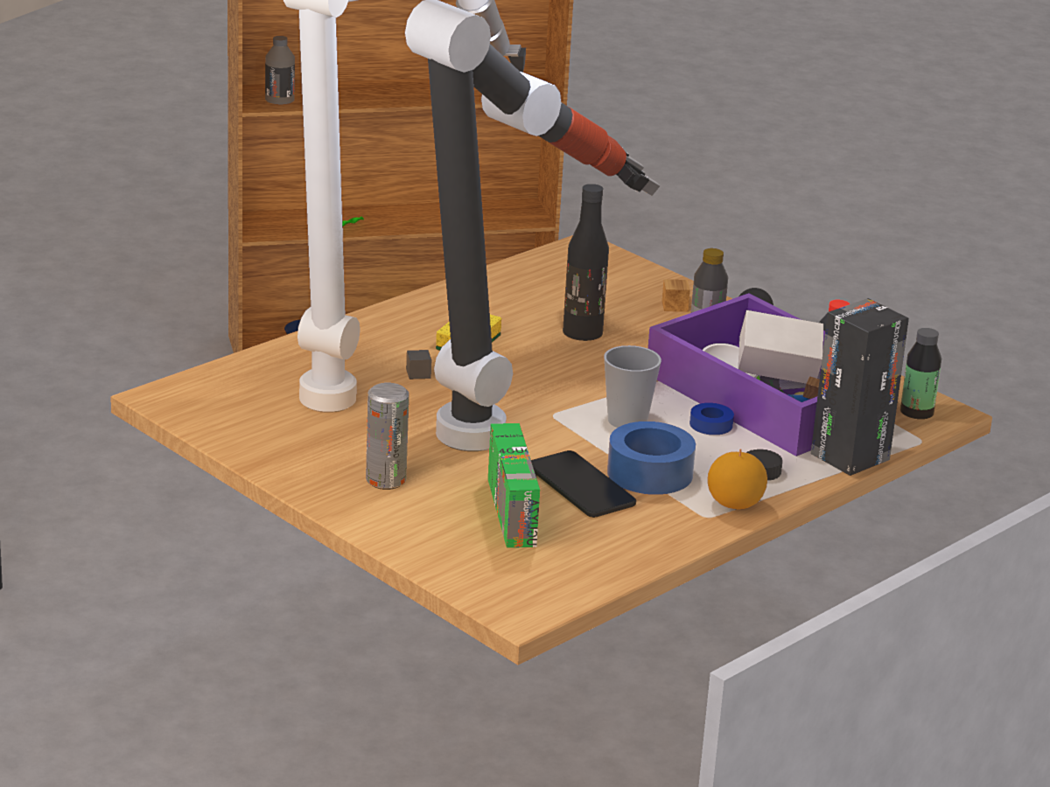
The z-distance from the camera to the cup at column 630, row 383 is 11.2 feet.
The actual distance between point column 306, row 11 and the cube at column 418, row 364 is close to 2.0 feet.
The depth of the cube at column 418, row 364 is 11.6 feet.
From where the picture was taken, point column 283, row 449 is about 11.0 feet away.
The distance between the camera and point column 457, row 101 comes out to 10.2 feet.
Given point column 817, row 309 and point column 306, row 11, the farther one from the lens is point column 817, row 309.
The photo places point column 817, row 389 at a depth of 11.3 feet.
